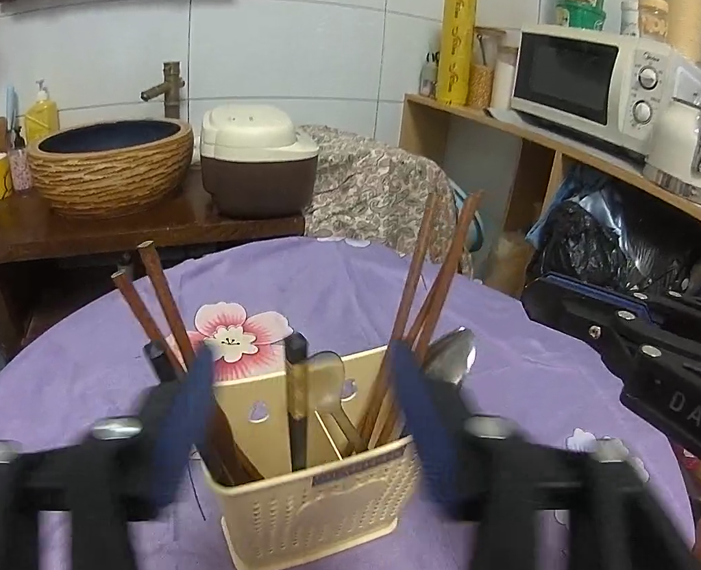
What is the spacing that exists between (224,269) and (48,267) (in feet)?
2.558

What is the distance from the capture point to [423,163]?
90.6 cm

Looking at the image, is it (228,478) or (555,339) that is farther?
(555,339)

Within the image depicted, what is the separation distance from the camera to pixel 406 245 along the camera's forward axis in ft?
3.172

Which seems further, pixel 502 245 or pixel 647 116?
pixel 502 245

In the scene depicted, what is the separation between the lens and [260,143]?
2.280 ft

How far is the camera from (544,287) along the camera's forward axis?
0.162 metres

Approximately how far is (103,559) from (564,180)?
3.198 ft

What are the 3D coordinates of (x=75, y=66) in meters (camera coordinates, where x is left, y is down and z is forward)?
(0.720, -0.567, 0.823)

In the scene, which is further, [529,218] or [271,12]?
[529,218]

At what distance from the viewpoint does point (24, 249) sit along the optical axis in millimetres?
614

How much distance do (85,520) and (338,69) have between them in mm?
1293

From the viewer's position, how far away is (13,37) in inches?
27.23

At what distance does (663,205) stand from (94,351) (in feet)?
3.264

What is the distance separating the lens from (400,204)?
90.7 centimetres

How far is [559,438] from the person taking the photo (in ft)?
1.292

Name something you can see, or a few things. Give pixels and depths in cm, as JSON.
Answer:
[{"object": "cream utensil holder", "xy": [314, 487], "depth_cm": 19.7}, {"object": "purple flowered cloth", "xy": [345, 288], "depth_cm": 58.9}, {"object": "metal spoon", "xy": [451, 360], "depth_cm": 24.3}, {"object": "pale spoon", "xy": [324, 377], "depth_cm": 22.9}]

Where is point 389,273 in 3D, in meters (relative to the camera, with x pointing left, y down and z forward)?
(-0.059, -0.017, 0.631)
